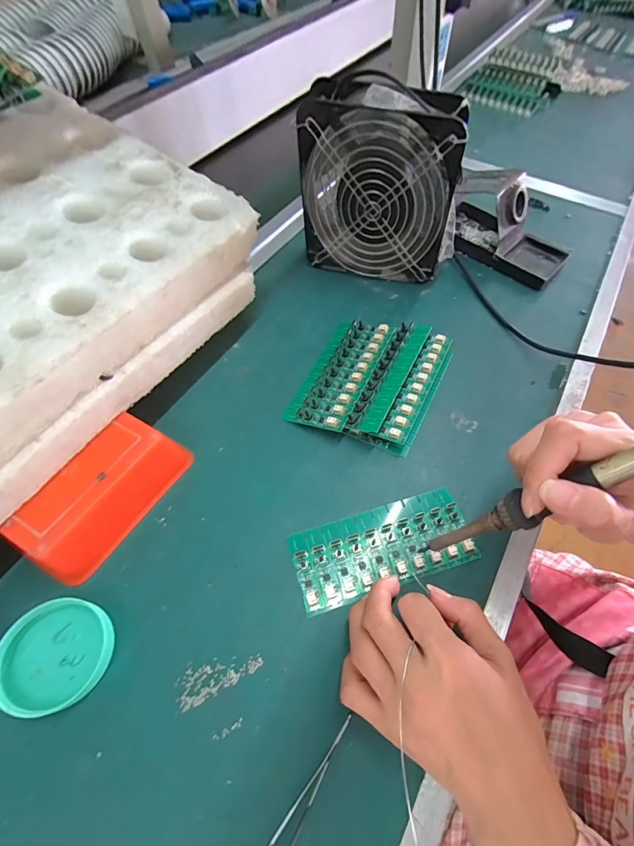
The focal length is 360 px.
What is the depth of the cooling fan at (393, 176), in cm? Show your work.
Edges: (382, 71), (382, 280)
Physical size ≈ 21.7 cm
Size in the image = 280 − 71 = 209 px
Distance from the camera = focal length × physical size / size in the image = 360 × 21.7 / 209 = 37.4 cm
